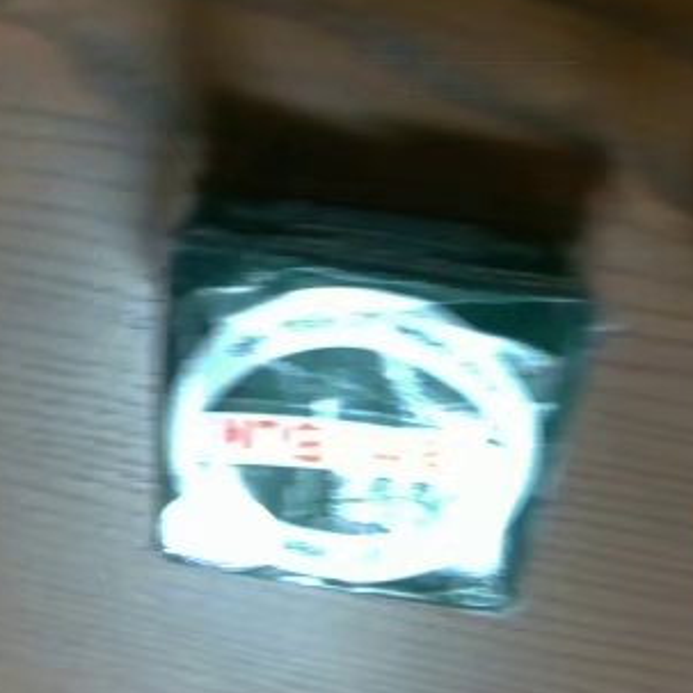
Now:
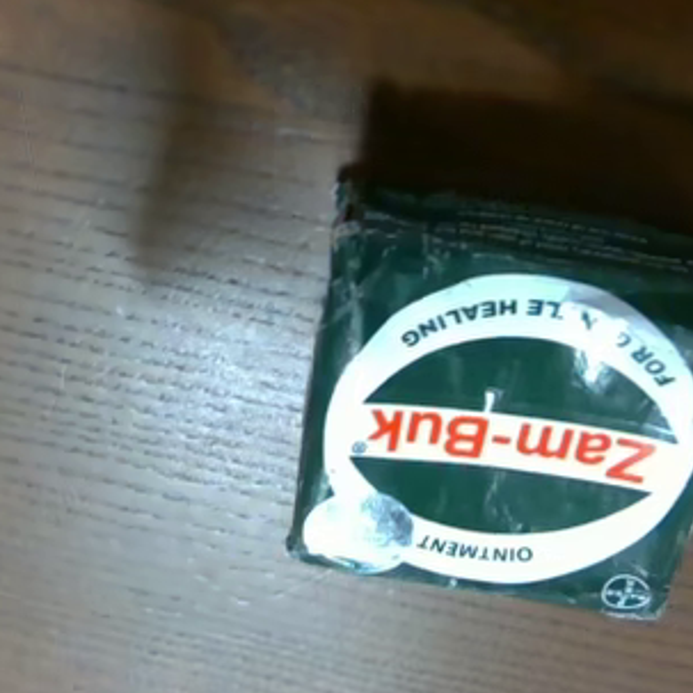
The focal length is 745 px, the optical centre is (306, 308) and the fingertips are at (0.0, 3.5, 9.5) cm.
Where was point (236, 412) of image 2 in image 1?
[121, 414]
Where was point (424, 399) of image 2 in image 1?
[262, 407]
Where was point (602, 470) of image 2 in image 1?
[441, 473]
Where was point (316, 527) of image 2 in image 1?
[173, 528]
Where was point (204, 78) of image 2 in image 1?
[56, 93]
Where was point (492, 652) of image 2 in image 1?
[376, 645]
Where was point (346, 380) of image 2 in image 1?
[185, 391]
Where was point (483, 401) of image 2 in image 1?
[320, 408]
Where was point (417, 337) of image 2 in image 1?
[247, 348]
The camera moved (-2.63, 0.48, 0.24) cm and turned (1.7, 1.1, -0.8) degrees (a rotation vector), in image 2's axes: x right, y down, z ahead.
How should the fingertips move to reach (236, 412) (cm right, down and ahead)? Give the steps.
Same point in image 1: (121, 414)
Lens distortion: small
Corrected for the turn = (121, 414) rotated by (-1.7, -1.1, 0.8) degrees = (103, 435)
Disparity in x = 103 - 236 = -133 px
Pixels from centre = 103 - 306 = -203 px
Depth = (focal length × move right - pixels from centre × move ahead) / disparity = (745 × (-2.63) - (-203) × 0.24) / (-133) = (-1959.35 - (-48.72)) / (-133) = -1910.63 / (-133) = 14.4 cm
Right of the camera = (x - centre x) × depth / focal length = (236 - 306) × 14.4 / 745 = -1.4 cm
Down from the camera = (y - centre y) × depth / focal length = (412 - 308) × 14.4 / 745 = 2.0 cm
From the fingertips = (right, down, depth) - fingertips = (-1.4, 2.0, 14.4) - (0.0, 3.5, 9.5) = (-1.4, -1.5, 4.9) cm
Would closing now pinch that exact spot? no
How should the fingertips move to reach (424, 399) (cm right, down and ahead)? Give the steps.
Same point in image 1: (262, 407)
Lens distortion: small
Corrected for the turn = (262, 407) rotated by (-1.7, -1.1, 0.8) degrees = (246, 429)
Disparity in x = 246 - 424 = -178 px
Pixels from centre = 246 - 306 = -60 px
Depth = (focal length × move right - pixels from centre × move ahead) / disparity = (745 × (-2.63) - (-60) × 0.24) / (-178) = (-1959.35 - (-14.4)) / (-178) = -1944.95 / (-178) = 10.9 cm
Right of the camera = (x - centre x) × depth / focal length = (424 - 306) × 10.9 / 745 = 1.7 cm
Down from the camera = (y - centre y) × depth / focal length = (399 - 308) × 10.9 / 745 = 1.3 cm
From the fingertips = (right, down, depth) - fingertips = (1.7, 1.3, 10.9) - (0.0, 3.5, 9.5) = (1.7, -2.2, 1.4) cm
Would closing now pinch that exact spot? no
